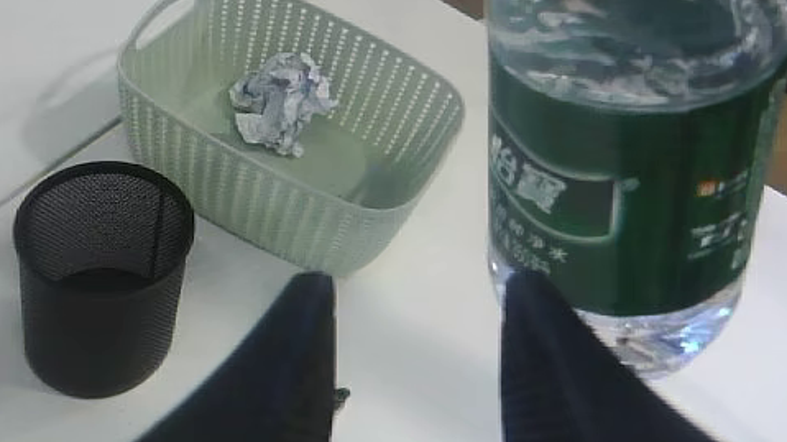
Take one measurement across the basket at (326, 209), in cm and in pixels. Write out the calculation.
Actual size ~ 17.1 cm
Edges: (219, 224), (330, 15)
Size in the image = sqrt((330 - 219)**2 + (224 - 15)**2) = 237 px
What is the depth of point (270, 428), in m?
0.08
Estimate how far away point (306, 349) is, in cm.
9.5
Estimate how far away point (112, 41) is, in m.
0.63
